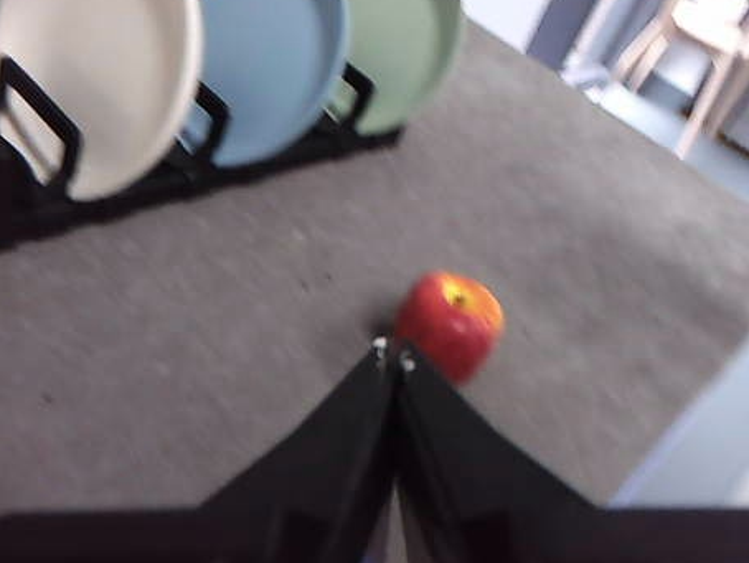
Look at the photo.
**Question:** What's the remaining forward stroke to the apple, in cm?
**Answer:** 31.1 centimetres.

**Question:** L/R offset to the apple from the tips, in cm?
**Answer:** Right: 3.6 centimetres.

